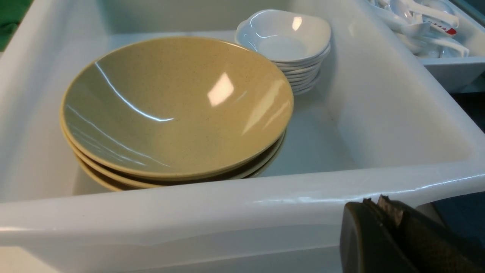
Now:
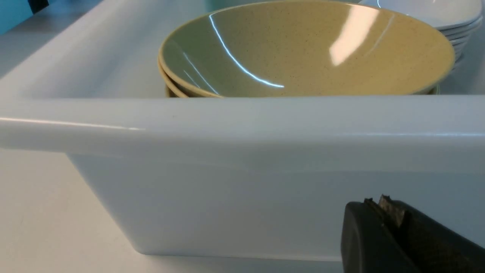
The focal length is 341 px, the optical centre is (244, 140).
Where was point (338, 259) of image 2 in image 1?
[220, 260]
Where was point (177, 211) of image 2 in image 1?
[92, 252]
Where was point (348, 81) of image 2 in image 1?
[228, 109]
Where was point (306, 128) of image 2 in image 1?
[173, 216]
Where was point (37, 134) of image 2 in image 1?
out of view
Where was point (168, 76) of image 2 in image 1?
[71, 142]
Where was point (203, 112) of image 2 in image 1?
[103, 209]
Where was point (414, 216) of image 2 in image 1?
on the gripper
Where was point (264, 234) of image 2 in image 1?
[163, 255]
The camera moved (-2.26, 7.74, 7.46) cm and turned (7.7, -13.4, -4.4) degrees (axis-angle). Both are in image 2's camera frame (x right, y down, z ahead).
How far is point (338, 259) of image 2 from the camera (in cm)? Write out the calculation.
Same point in image 1: (220, 260)
Lens distortion: small
Corrected for the turn = (220, 260) rotated by (-7.7, 13.4, 4.4) degrees = (290, 317)
Shift in y = 317 - 259 = 58 px
Pixels from centre = 317 - 140 = 177 px
Depth = (focal length * move down - pixels from centre * move ahead) / shift = (341 * 7.74 - 177 * 7.46) / 58 = (2639.34 - 1320.42) / 58 = 1318.92 / 58 = 22.7 cm
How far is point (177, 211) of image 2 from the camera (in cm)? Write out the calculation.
Same point in image 1: (92, 252)
Lens distortion: small
Corrected for the turn = (92, 252) rotated by (-7.7, 13.4, 4.4) degrees = (166, 286)
Shift in y = 286 - 211 = 75 px
Pixels from centre = 286 - 140 = 146 px
Depth = (focal length * move down - pixels from centre * move ahead) / shift = (341 * 7.74 - 146 * 7.46) / 75 = (2639.34 - 1089.16) / 75 = 1550.18 / 75 = 20.7 cm
